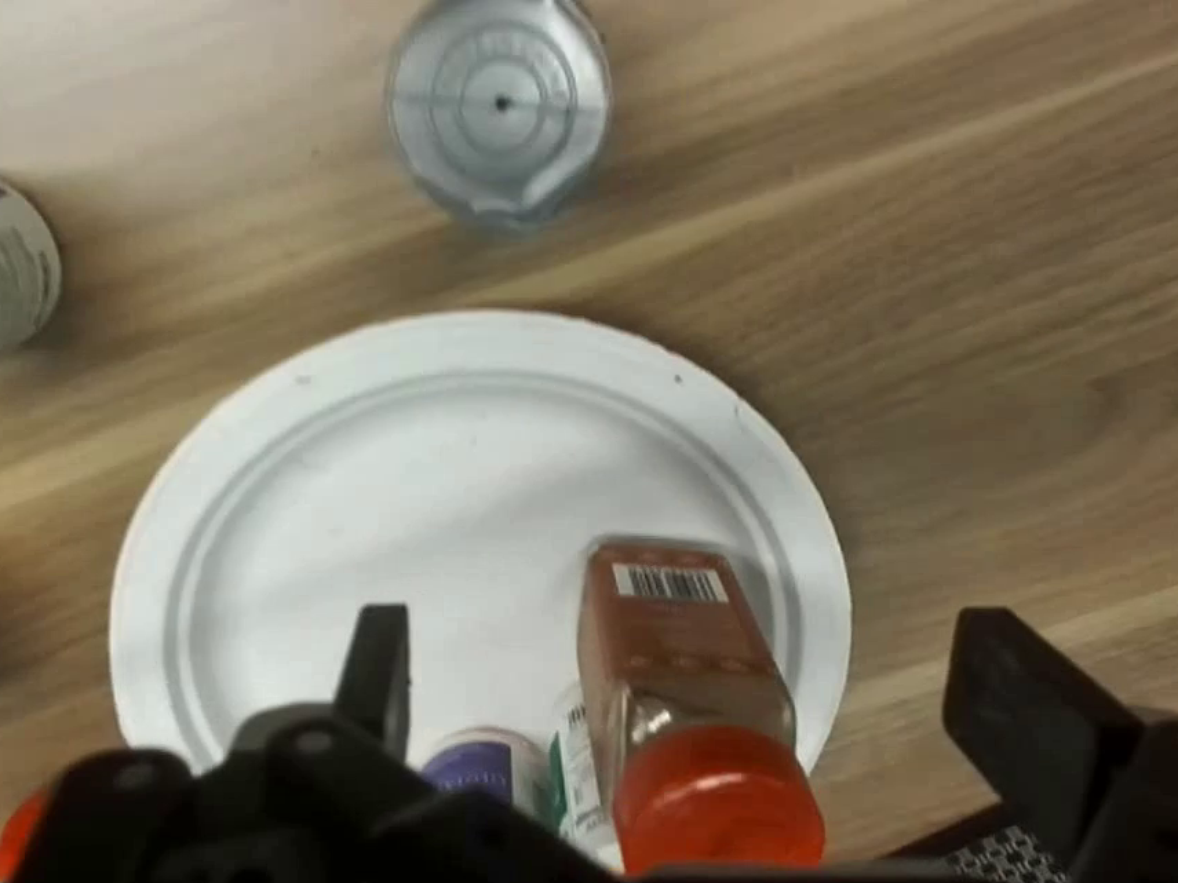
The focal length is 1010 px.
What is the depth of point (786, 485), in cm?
27.8
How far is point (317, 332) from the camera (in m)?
0.279
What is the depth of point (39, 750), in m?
0.336
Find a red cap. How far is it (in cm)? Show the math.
Pixel: (711, 803)
Edges: (613, 802), (811, 793)
Size in pixels = √((811 − 613)² + (802 − 793)²) = 198 px
True size ≈ 4.2 cm
Distance = focal length × true size / size in pixels = 1010 × 4.2 / 198 = 21.4 cm
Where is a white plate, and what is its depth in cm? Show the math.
Pixel: (411, 473)
Edges: (125, 541), (835, 539)
Size in pixels = √((835 − 125)² + (541 − 539)²) = 710 px
True size ≈ 19.8 cm
Distance = focal length × true size / size in pixels = 1010 × 19.8 / 710 = 28.2 cm
